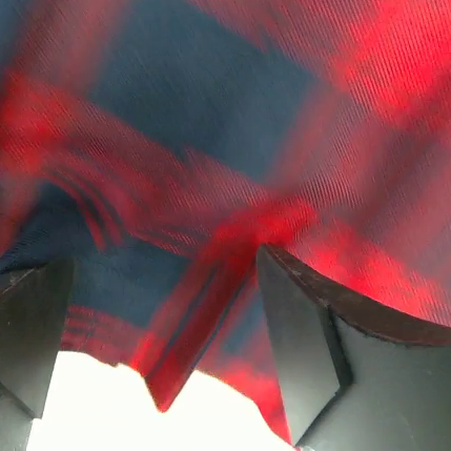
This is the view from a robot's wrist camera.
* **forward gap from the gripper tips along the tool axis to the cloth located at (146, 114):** 17 mm
